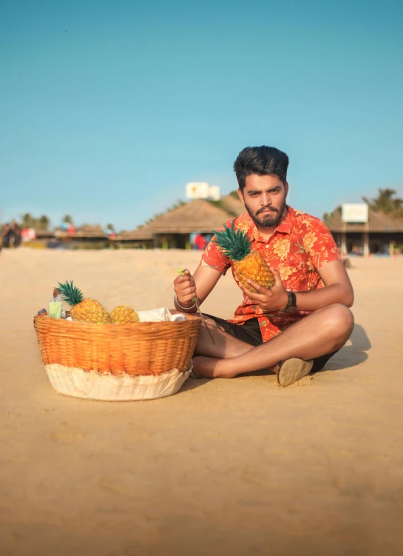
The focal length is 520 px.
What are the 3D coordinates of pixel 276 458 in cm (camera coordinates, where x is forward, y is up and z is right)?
(229, -80, 33)

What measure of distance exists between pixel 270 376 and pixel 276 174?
1478 mm

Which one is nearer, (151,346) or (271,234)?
(151,346)

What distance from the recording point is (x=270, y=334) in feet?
12.4

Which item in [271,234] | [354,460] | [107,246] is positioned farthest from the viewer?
[107,246]

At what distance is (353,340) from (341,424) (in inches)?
126

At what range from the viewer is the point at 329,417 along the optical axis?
2844 millimetres

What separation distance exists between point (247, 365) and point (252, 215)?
1045mm

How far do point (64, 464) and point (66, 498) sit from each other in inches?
12.2

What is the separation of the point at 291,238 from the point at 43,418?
6.54 feet

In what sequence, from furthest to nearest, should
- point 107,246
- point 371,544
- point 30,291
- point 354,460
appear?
point 107,246, point 30,291, point 354,460, point 371,544

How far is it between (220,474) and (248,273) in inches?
48.5

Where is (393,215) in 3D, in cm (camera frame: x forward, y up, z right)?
(5225, 625, 1933)

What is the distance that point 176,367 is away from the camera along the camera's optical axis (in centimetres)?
320

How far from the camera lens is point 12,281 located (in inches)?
464

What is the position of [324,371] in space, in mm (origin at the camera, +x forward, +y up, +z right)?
(4027, -722, 957)

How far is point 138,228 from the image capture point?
4516cm

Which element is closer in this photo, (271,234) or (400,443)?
(400,443)

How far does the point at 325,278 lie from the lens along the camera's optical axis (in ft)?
11.4

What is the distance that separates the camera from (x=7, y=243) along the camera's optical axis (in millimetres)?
27391

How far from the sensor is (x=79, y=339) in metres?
2.98

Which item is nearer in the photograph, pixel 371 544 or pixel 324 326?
pixel 371 544

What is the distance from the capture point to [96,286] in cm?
1138
